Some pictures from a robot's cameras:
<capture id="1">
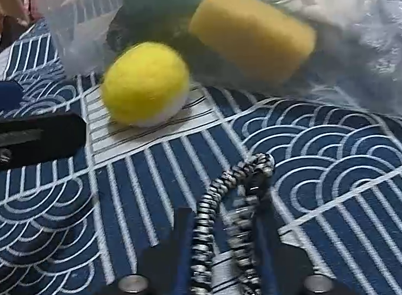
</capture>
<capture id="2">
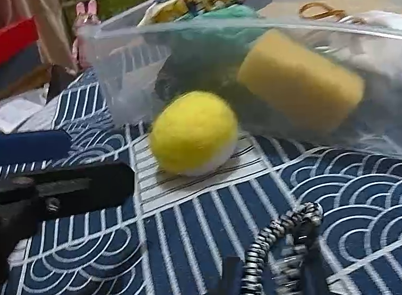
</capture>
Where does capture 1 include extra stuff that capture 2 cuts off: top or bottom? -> Bottom
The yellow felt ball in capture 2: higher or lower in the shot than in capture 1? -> Lower
